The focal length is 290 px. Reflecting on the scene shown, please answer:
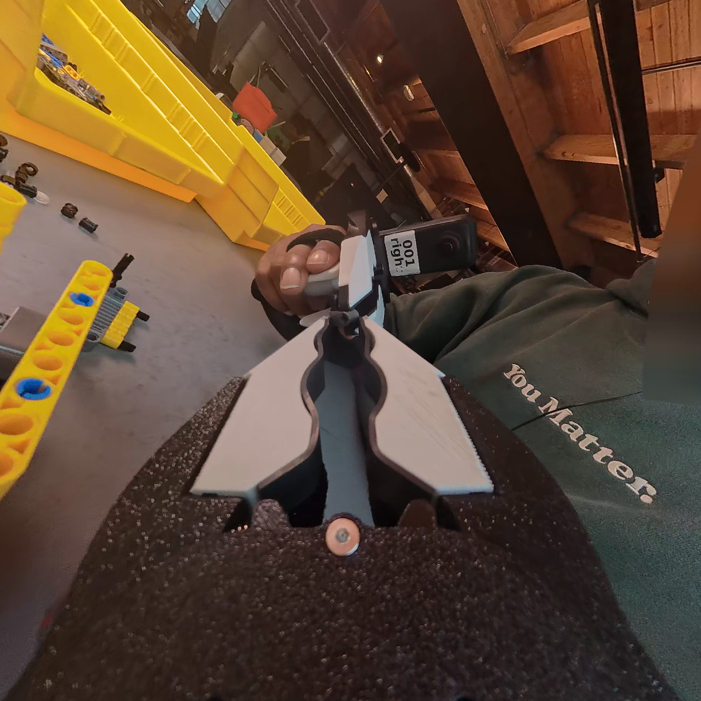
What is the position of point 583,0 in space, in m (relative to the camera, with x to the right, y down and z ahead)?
(1.901, -2.857, 2.399)

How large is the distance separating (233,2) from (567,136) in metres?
4.484

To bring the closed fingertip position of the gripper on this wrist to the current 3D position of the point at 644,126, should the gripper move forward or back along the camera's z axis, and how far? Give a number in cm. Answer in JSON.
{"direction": "forward", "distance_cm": 226.7}

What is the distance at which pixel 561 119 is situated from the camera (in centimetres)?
344.2

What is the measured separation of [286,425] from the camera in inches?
3.10

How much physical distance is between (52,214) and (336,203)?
4.946 feet

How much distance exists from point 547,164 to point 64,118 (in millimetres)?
5058

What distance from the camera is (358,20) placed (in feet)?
13.325

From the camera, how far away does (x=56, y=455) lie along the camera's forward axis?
4.50 inches

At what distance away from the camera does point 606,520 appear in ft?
0.606

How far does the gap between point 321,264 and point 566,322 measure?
26.6 cm

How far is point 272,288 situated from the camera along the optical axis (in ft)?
0.818

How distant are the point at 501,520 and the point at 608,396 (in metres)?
0.243

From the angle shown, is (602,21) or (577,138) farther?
(577,138)

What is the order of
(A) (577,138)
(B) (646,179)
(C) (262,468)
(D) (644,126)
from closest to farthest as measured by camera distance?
(C) (262,468)
(D) (644,126)
(B) (646,179)
(A) (577,138)

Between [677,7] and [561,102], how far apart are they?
4.486 ft

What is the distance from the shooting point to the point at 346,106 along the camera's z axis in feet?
15.708

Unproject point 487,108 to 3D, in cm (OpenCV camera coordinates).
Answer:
(159.4, -280.9, 341.1)

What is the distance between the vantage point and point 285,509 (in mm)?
72

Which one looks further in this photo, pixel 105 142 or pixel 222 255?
pixel 222 255

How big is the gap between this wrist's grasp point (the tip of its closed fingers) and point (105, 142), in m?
0.265

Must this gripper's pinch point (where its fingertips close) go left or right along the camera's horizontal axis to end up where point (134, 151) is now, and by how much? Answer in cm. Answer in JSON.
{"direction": "left", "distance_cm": 19.0}

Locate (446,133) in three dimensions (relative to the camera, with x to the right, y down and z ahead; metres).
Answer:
(1.518, -3.437, 4.657)

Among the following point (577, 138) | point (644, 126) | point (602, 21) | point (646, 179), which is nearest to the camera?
point (602, 21)

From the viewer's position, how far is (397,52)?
4173mm

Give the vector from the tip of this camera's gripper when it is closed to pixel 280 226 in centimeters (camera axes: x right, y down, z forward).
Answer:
(-13.6, -22.9, 42.3)
